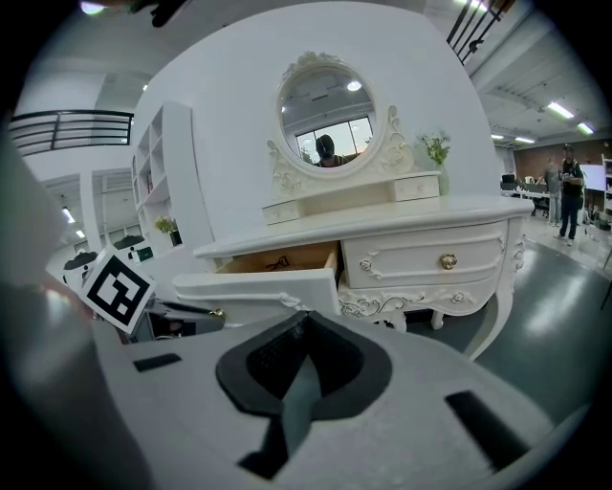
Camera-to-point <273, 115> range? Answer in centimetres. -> 59.0 cm
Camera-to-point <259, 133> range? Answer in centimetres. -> 66.8 cm
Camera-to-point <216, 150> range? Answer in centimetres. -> 78.9 cm
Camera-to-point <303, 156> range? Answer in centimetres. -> 64.3 cm
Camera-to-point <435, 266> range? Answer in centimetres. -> 23.0 cm
